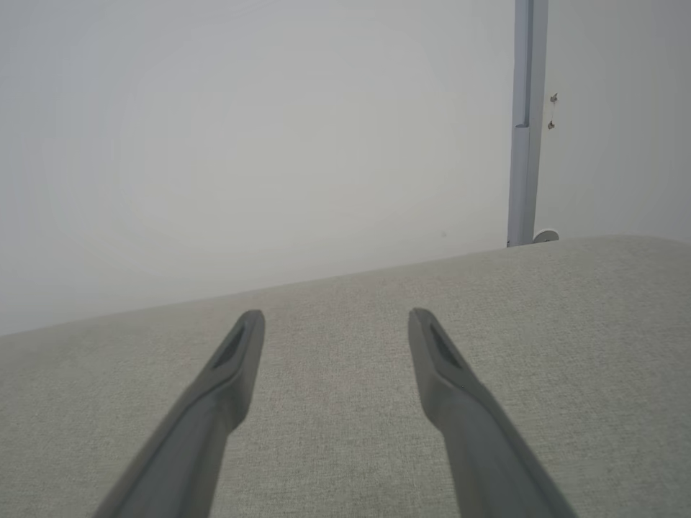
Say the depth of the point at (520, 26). roughly 48.1 centimetres
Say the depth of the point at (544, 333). roughly 28.9 centimetres
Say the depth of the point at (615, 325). roughly 28.5 centimetres
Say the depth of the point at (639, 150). roughly 57.5 centimetres
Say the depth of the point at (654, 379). roughly 23.8 centimetres
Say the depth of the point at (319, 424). roughly 25.1 centimetres
